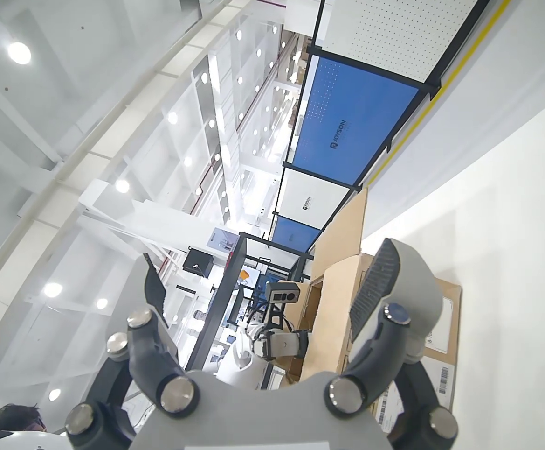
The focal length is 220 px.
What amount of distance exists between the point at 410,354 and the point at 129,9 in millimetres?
5081

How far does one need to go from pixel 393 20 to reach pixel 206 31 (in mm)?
3973

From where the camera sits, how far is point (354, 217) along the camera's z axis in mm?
397

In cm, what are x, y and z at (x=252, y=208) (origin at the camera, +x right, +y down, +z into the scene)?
(-57.3, -49.8, 669.4)

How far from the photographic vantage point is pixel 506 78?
42.89 inches

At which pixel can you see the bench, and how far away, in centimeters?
(494, 217), 29.7 centimeters

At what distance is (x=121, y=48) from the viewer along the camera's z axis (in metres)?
3.42

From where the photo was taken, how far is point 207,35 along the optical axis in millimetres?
4090

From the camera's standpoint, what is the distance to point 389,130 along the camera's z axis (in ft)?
7.67

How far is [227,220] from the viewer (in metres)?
6.81

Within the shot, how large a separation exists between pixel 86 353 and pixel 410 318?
5.88m

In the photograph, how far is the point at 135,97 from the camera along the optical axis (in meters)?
3.80

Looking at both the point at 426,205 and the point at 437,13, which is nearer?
the point at 426,205

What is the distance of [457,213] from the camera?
1.235ft

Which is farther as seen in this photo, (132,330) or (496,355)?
(496,355)

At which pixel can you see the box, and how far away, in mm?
[339, 274], 364 mm

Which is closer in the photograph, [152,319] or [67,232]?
[152,319]

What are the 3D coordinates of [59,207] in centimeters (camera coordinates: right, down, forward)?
(-320.8, -25.6, 329.8)

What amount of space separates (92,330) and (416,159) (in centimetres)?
581.6
